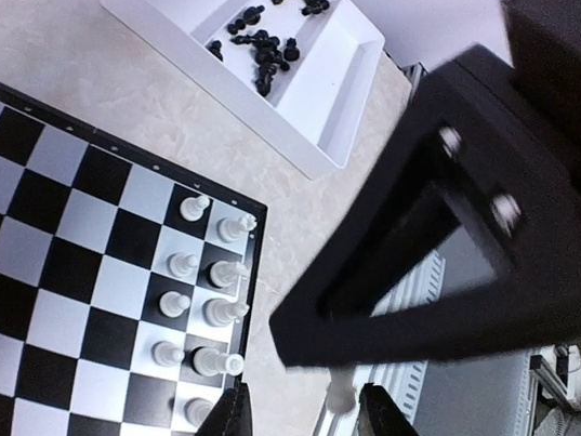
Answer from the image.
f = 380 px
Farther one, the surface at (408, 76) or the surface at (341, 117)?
The surface at (408, 76) is further.
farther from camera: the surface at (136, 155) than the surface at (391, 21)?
no
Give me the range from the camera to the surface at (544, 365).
About 64.3cm from the camera.
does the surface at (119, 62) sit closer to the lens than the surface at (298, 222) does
yes
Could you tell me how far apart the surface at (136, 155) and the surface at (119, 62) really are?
~8.8cm
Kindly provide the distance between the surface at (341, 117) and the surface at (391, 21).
Somewhere around 30.9cm.
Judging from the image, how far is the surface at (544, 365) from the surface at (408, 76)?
My estimate is 65.1cm.
